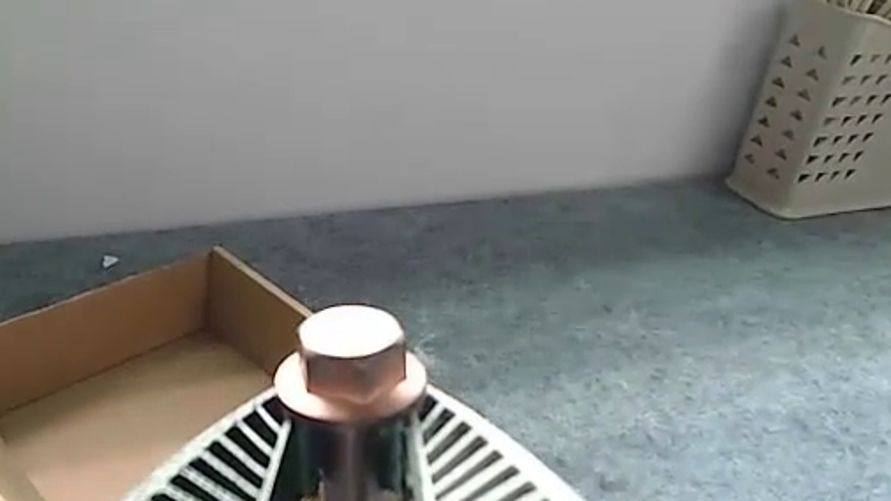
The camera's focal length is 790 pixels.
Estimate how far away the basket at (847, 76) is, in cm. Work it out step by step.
Actual size ≈ 15.8 cm
Opposite edges: (809, 216), (879, 18)
Apparent size = sqrt((879 - 809)^2 + (216 - 18)^2) = 210 px
Depth = focal length * actual size / apparent size = 790 * 15.8 / 210 = 59.4 cm
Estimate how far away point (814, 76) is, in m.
0.579
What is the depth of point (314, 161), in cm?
52.8
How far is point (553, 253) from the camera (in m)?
0.544
